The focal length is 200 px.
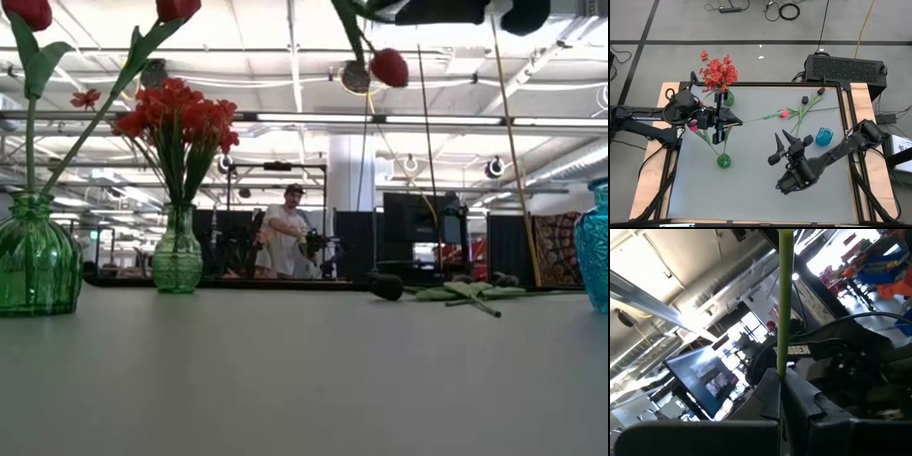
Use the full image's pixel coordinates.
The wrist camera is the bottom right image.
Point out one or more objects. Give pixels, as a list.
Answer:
- green stem [782, 298]

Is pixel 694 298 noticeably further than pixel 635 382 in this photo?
No

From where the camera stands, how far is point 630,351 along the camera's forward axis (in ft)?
12.795

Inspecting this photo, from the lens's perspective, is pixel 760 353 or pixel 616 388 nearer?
pixel 760 353

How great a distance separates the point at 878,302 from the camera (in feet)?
11.475

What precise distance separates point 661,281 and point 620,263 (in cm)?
82.3

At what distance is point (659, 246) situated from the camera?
2697mm

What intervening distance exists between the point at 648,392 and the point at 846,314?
484.8 centimetres

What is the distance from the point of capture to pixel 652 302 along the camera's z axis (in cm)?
242.9

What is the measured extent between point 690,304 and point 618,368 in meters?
1.866

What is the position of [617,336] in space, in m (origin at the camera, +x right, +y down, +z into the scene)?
(-2.594, -0.107, 3.679)

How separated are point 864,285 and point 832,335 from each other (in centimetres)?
370.1

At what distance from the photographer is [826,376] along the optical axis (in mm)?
283

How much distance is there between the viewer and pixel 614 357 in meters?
3.784

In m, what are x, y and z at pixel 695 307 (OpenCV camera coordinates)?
(-1.298, -0.690, 4.046)

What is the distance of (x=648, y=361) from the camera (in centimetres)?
443.6

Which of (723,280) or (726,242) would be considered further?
(723,280)

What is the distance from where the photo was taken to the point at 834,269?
152.98 inches
